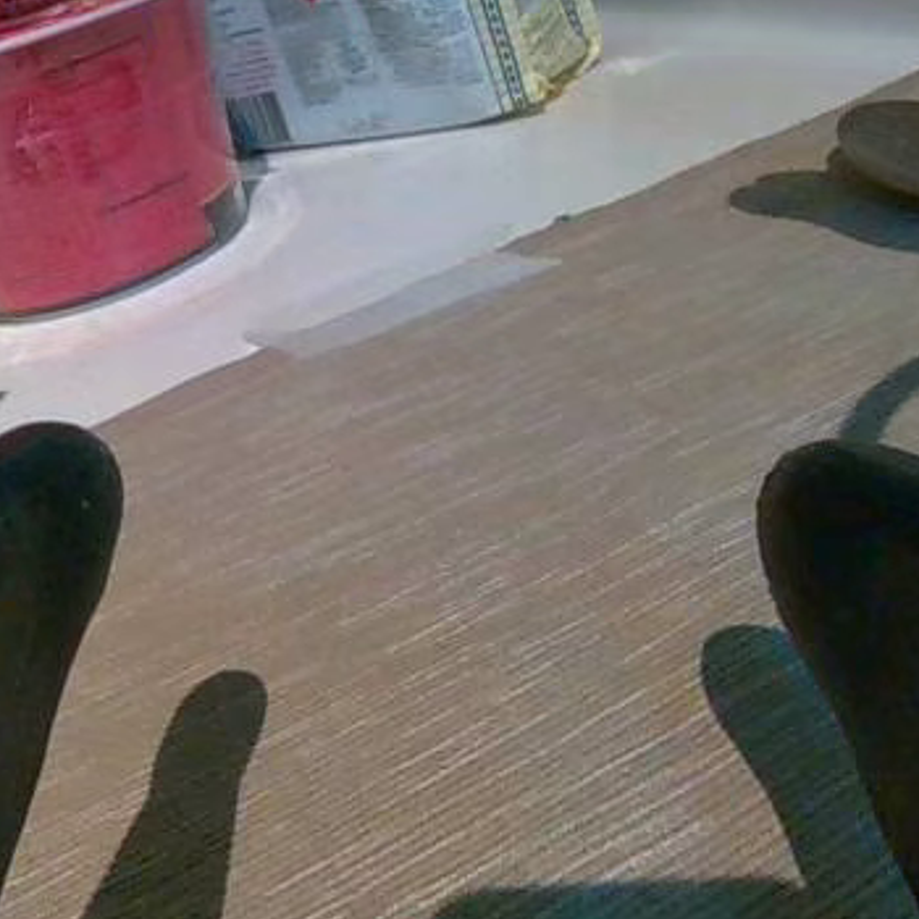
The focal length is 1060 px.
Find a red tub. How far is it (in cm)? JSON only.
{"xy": [56, 153], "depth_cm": 31.2}
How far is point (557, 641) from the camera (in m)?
0.15
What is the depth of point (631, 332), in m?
0.22
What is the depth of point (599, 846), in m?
0.12
